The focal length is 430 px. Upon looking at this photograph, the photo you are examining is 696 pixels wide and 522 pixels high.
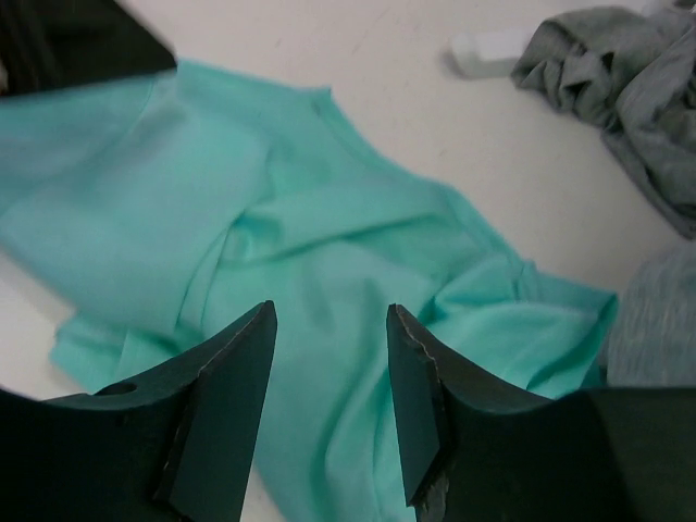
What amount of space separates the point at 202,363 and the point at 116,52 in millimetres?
175

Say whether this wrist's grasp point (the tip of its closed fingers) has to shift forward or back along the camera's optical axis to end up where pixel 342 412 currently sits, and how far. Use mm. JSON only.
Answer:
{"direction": "forward", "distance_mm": 60}

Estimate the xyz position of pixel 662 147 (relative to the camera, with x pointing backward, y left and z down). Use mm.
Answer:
(-308, -230, -88)

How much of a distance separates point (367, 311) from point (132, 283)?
130 mm

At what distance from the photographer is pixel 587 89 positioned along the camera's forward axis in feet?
1.07

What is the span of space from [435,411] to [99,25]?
21.6 cm

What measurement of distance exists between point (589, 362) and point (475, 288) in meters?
0.07

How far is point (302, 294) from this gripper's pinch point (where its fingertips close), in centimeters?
9.5

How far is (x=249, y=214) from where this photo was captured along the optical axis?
25.4cm

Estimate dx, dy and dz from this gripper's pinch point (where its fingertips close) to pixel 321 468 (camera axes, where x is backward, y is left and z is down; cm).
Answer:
(-5.4, 0.7, 8.0)

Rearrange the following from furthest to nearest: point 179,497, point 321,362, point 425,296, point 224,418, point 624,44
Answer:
point 624,44 → point 425,296 → point 321,362 → point 224,418 → point 179,497

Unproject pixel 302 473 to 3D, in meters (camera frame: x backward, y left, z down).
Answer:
(-0.208, 0.022, 0.101)

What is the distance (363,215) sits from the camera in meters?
0.27

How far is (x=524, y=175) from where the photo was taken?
0.33 metres

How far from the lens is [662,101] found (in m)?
0.31

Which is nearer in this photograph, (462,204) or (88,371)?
(88,371)

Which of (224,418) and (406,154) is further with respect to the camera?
(406,154)

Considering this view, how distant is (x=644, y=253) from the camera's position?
310 millimetres

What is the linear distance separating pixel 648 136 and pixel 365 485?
31.3 cm

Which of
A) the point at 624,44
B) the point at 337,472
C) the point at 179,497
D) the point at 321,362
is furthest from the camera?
the point at 624,44

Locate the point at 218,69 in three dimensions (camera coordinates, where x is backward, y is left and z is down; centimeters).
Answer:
(-33.9, 10.5, -15.9)

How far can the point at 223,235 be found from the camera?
245 millimetres

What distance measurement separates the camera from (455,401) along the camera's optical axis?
6.6 centimetres

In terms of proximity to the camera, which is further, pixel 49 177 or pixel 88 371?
pixel 49 177

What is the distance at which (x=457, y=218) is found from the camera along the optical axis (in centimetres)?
30.3

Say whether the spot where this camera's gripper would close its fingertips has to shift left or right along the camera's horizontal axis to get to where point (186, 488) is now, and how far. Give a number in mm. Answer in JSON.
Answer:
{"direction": "left", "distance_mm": 21}

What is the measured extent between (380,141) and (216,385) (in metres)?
0.28
